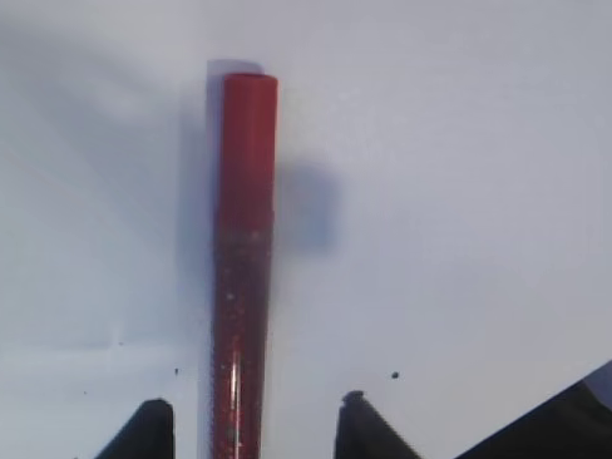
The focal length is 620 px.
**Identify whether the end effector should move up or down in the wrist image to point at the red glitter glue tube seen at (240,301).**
up

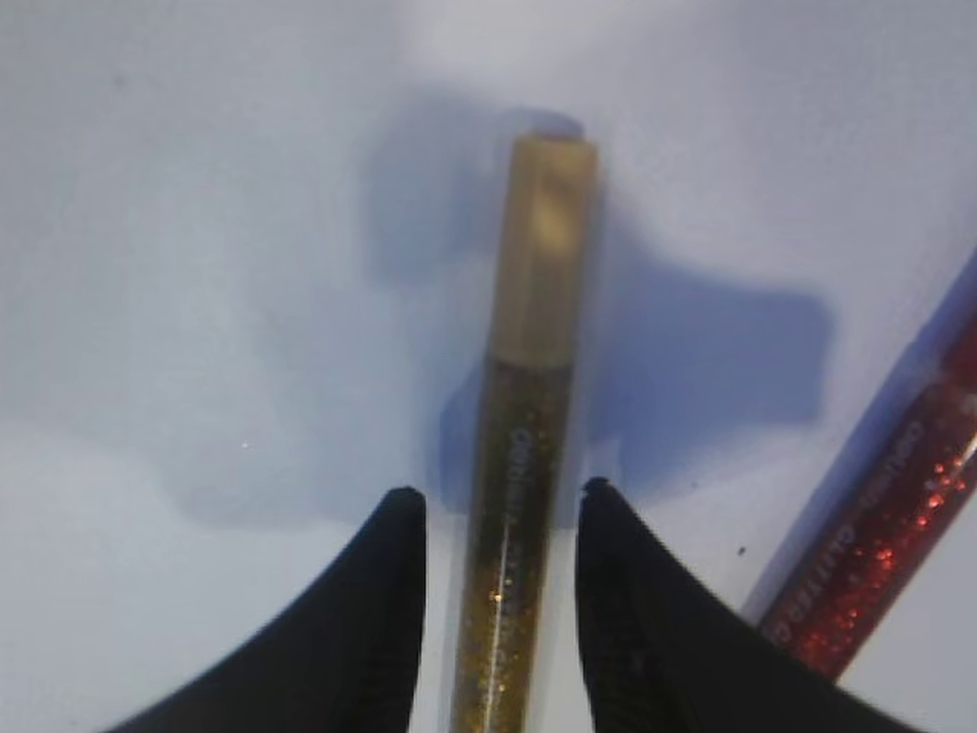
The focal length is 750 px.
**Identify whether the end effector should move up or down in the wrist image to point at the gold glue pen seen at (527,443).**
up

